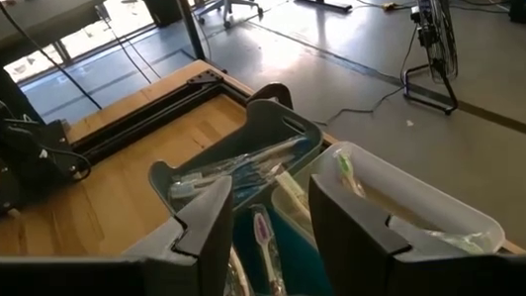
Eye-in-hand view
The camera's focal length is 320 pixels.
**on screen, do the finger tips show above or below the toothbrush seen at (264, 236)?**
above

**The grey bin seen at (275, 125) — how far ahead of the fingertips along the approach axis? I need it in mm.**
339 millimeters

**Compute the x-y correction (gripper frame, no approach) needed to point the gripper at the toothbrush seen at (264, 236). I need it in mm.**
8 millimeters right, then 152 millimeters down

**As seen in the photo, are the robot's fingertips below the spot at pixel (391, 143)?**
yes

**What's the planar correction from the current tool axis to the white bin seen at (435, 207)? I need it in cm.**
18.1 centimeters right, then 12.8 centimeters down

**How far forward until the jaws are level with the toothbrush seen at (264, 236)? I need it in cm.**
16.5 centimeters

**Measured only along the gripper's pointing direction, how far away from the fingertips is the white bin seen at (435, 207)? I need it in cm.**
17.8 centimeters

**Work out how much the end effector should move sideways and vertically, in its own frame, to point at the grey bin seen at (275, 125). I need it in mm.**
32 millimeters right, then 98 millimeters down

